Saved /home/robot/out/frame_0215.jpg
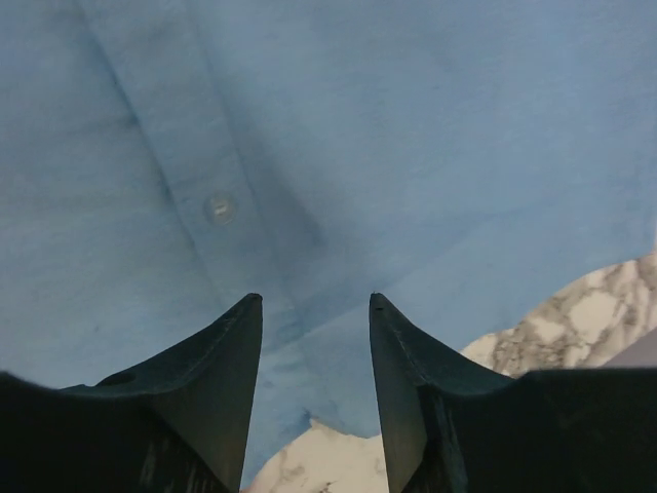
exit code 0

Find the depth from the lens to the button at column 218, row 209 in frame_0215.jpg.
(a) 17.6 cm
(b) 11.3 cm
(a)
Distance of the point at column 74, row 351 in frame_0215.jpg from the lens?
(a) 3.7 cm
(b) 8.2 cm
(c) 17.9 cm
(c)
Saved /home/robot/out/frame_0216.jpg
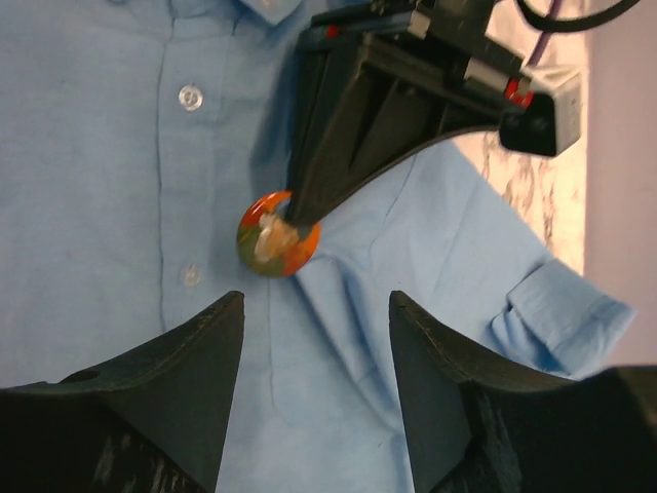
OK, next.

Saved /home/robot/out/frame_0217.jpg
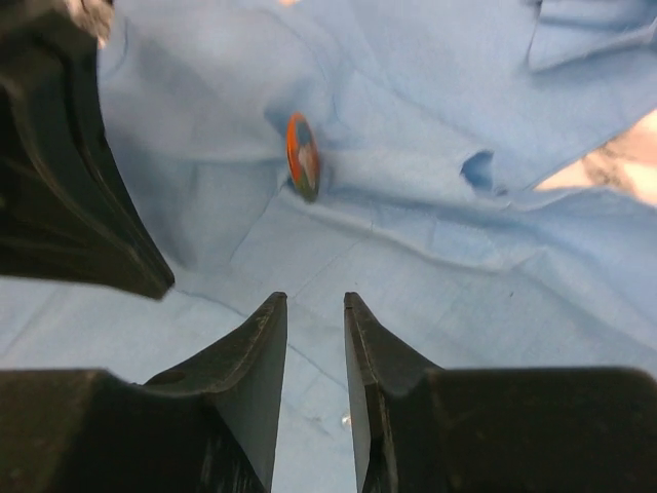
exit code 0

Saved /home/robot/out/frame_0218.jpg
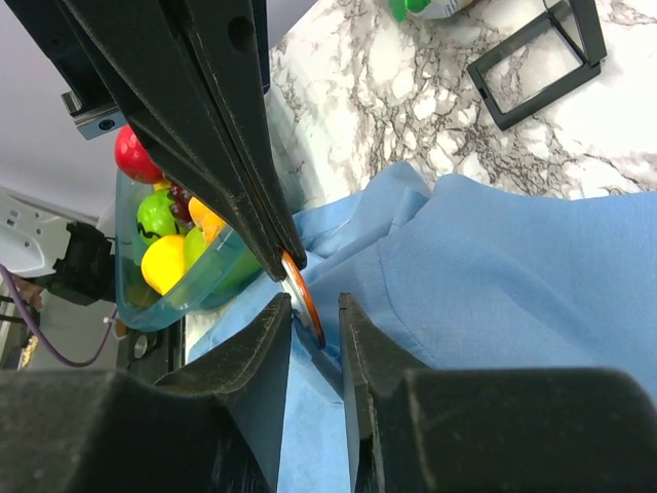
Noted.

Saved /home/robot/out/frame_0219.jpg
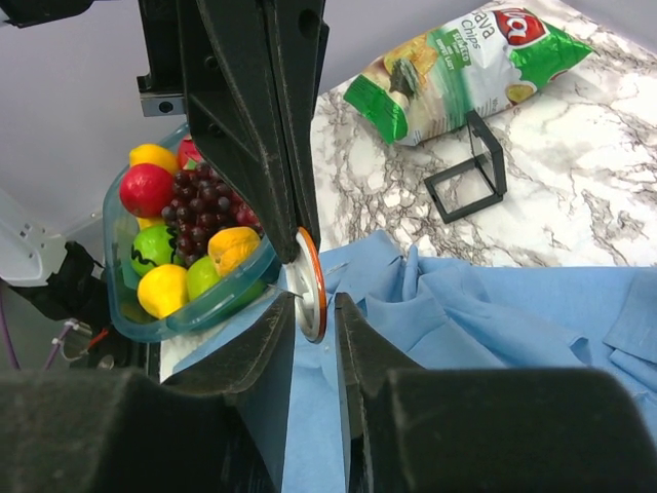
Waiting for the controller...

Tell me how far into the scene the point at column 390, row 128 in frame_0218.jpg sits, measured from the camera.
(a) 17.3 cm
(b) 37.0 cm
(b)
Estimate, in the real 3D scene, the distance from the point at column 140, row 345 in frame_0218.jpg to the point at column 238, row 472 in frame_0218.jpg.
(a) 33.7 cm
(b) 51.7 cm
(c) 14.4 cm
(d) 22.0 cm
(b)
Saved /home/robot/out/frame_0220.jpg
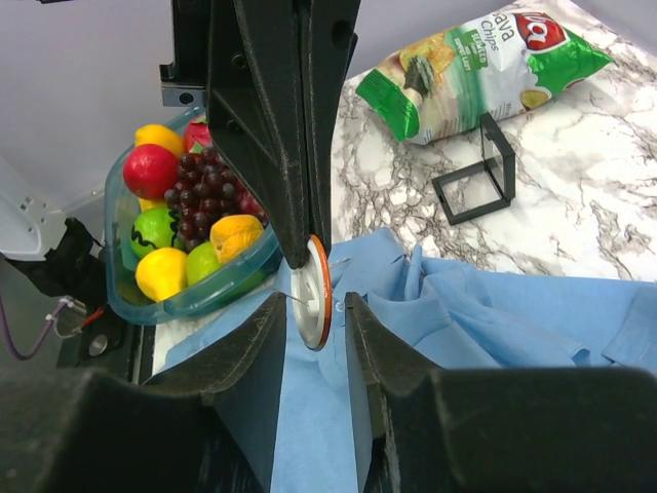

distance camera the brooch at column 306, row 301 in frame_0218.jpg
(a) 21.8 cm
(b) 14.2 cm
(b)
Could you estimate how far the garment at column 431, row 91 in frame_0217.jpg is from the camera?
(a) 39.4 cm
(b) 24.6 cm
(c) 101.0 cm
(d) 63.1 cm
(b)
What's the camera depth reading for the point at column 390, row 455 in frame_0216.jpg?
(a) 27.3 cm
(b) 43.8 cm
(a)
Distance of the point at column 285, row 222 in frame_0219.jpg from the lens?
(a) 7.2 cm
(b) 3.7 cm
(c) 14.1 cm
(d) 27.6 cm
(c)
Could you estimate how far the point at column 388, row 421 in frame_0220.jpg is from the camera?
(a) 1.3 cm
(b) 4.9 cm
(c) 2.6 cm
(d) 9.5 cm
(b)
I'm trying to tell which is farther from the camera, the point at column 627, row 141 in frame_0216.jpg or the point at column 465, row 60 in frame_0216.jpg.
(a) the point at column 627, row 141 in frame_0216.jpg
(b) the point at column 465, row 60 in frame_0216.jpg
(a)
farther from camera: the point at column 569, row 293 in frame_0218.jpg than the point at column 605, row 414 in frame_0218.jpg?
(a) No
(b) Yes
(b)
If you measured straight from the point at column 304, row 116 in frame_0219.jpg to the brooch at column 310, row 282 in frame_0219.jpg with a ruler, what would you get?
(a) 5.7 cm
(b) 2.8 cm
(a)
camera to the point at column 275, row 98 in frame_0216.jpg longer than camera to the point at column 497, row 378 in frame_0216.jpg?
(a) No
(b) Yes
(b)
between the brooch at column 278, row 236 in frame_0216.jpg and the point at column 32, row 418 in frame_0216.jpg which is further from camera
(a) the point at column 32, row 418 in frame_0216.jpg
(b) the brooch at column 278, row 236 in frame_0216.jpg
(b)
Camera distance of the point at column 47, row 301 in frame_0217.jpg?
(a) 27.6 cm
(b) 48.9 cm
(a)
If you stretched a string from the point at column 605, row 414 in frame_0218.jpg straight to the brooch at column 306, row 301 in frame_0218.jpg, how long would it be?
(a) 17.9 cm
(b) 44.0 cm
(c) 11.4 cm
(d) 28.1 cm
(c)
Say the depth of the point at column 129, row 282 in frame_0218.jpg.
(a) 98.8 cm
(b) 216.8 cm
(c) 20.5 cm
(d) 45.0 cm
(d)
